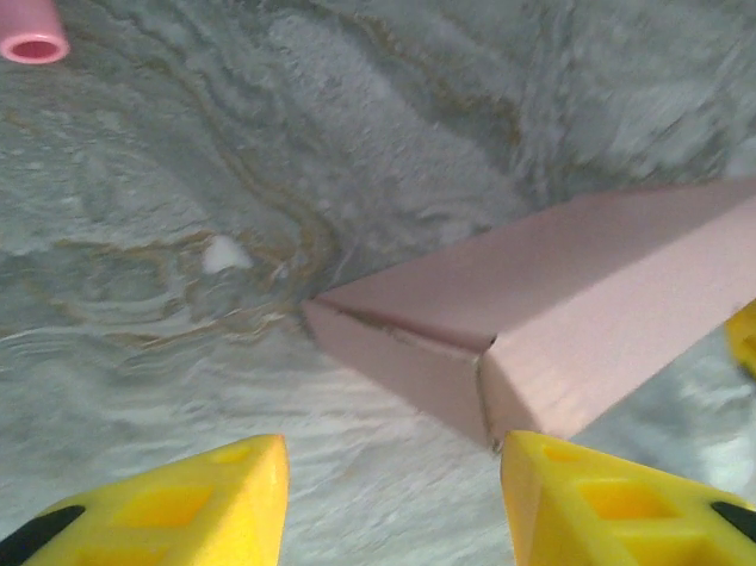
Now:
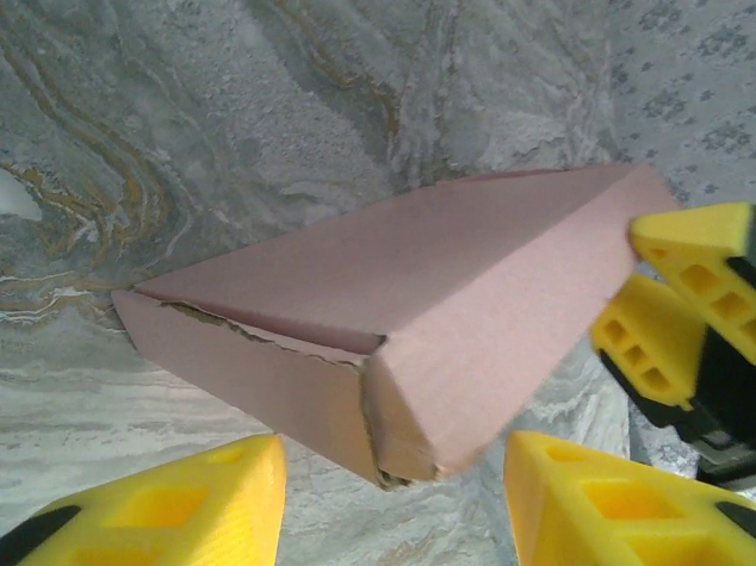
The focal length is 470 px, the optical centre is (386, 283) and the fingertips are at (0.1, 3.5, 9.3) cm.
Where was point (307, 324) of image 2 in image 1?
[440, 329]
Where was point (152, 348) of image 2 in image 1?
[334, 350]
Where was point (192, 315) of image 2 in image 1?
[359, 323]
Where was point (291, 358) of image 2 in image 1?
[428, 356]
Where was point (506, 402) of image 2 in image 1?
[608, 391]
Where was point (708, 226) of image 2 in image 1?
out of view
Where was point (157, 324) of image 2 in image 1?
[337, 330]
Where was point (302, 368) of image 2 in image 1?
[436, 364]
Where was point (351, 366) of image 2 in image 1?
[470, 361]
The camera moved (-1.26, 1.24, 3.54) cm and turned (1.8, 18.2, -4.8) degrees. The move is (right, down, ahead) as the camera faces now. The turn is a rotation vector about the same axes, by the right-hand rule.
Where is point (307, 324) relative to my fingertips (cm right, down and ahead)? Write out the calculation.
Same point in image 1: (440, 329)
Lens distortion: small
Corrected for the turn = (440, 329) rotated by (-1.8, -18.2, 4.8) degrees = (284, 343)
Parallax in x = 284 − 307 = -23 px
Pixels from centre = 284 − 386 = -102 px
Depth = (focal length × move right − pixels from centre × move ahead) / parallax = (470 × (-1.26) − (-102) × 3.54) / (-23) = (-592.2 − (-361.08)) / (-23) = -231.12 / (-23) = 10.0 cm
Right of the camera = (x − centre x) × depth / focal length = (307 − 386) × 10.0 / 470 = -1.7 cm
Down from the camera = (y − centre y) × depth / focal length = (324 − 283) × 10.0 / 470 = 0.9 cm
Offset = (right, down, depth) − fingertips = (-1.7, 0.9, 10.0) − (0.1, 3.5, 9.3) = (-1.8, -2.6, 0.7) cm
Between the fingers? no
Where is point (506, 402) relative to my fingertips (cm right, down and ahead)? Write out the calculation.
Same point in image 1: (608, 391)
Lens distortion: small
Corrected for the turn = (608, 391) rotated by (-1.8, -18.2, 4.8) degrees = (436, 408)
Parallax in x = 436 − 506 = -70 px
Pixels from centre = 436 − 386 = 50 px
Depth = (focal length × move right − pixels from centre × move ahead) / parallax = (470 × (-1.26) − 50 × 3.54) / (-70) = (-592.2 − 177) / (-70) = -769.2 / (-70) = 11.0 cm
Right of the camera = (x − centre x) × depth / focal length = (506 − 386) × 11.0 / 470 = 2.8 cm
Down from the camera = (y − centre y) × depth / focal length = (402 − 283) × 11.0 / 470 = 2.8 cm
Offset = (right, down, depth) − fingertips = (2.8, 2.8, 11.0) − (0.1, 3.5, 9.3) = (2.7, -0.7, 1.7) cm
Between the fingers? no
